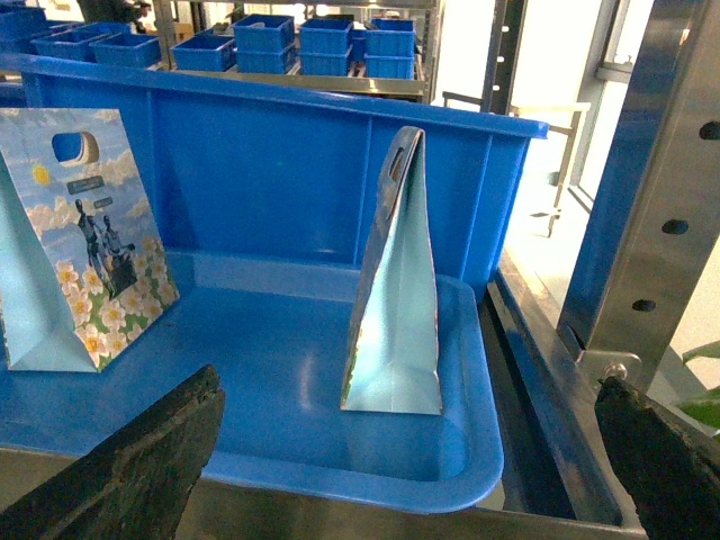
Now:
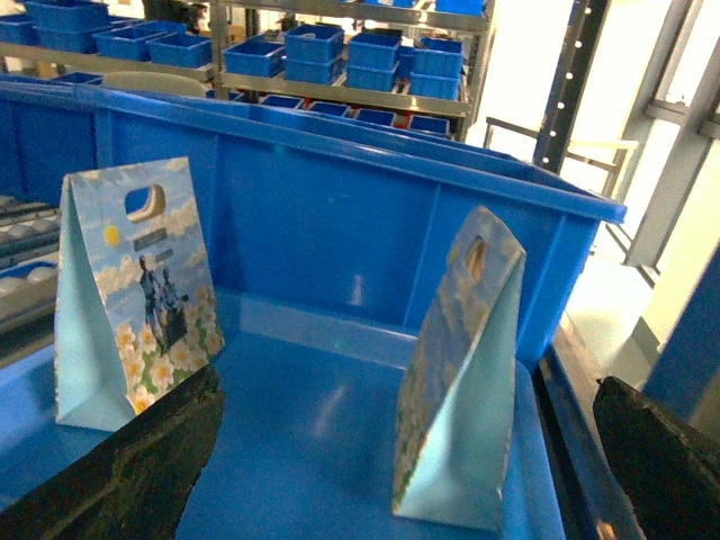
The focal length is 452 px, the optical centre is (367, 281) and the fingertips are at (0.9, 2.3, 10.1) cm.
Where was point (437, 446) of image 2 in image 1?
[373, 339]
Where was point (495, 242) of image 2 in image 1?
[410, 143]
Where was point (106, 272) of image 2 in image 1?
[39, 210]
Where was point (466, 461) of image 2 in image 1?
[404, 353]
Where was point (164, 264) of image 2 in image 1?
[104, 212]
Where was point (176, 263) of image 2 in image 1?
[117, 212]
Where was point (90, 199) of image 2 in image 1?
[12, 135]
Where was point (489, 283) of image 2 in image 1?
[401, 173]
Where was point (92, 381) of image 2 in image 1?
[41, 325]
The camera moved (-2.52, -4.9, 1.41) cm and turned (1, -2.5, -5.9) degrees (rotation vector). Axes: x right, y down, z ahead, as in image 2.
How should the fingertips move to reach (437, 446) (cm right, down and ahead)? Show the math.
Same point in image 1: (373, 339)
Lens distortion: small
With the camera's turn undone = (373, 339) rotated by (-1, 2.5, 5.9) degrees = (386, 348)
Shift in y = 348 - 446 = -98 px
Pixels from centre = 348 - 281 = 67 px
Depth = (focal length × move down - pixels from centre × move ahead) / shift = (452 × (-4.9) - 67 × 1.41) / (-98) = (-2214.8 - 94.47) / (-98) = -2309.27 / (-98) = 23.6 cm
Right of the camera = (x - centre x) × depth / focal length = (437 - 367) × 23.6 / 452 = 3.7 cm
Down from the camera = (y - centre y) × depth / focal length = (446 - 281) × 23.6 / 452 = 8.6 cm
From the fingertips = (right, down, depth) - fingertips = (3.7, 8.6, 23.6) - (0.9, 2.3, 10.1) = (2.8, 6.3, 13.5) cm
Would the fingertips close on that exact spot? no
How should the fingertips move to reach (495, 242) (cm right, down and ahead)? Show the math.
Same point in image 1: (410, 143)
Lens distortion: small
With the camera's turn undone = (410, 143) rotated by (-1, 2.5, 5.9) degrees = (443, 157)
Shift in y = 157 - 242 = -85 px
Pixels from centre = 157 - 281 = -124 px
Depth = (focal length × move down - pixels from centre × move ahead) / shift = (452 × (-4.9) - (-124) × 1.41) / (-85) = (-2214.8 - (-174.84)) / (-85) = -2039.96 / (-85) = 24.0 cm
Right of the camera = (x - centre x) × depth / focal length = (495 - 367) × 24.0 / 452 = 6.8 cm
Down from the camera = (y - centre y) × depth / focal length = (242 - 281) × 24.0 / 452 = -2.1 cm
From the fingertips = (right, down, depth) - fingertips = (6.8, -2.1, 24.0) - (0.9, 2.3, 10.1) = (5.9, -4.4, 13.9) cm
Would the fingertips close on that exact spot? no
